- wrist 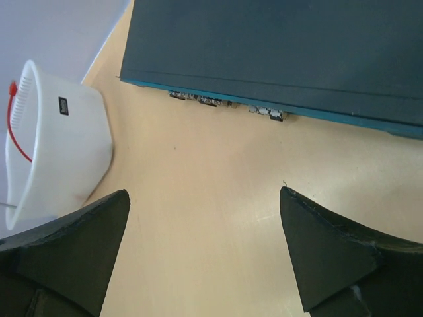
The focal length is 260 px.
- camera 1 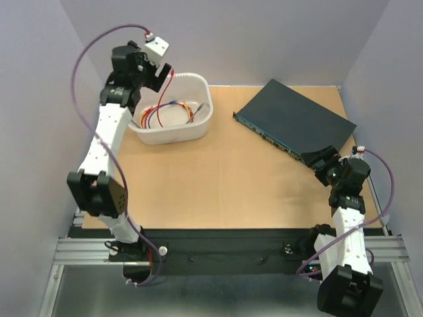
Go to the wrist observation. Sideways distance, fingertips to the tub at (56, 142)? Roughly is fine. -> left by 11 inches
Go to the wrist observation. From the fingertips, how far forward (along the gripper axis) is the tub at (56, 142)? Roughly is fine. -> about 9 inches
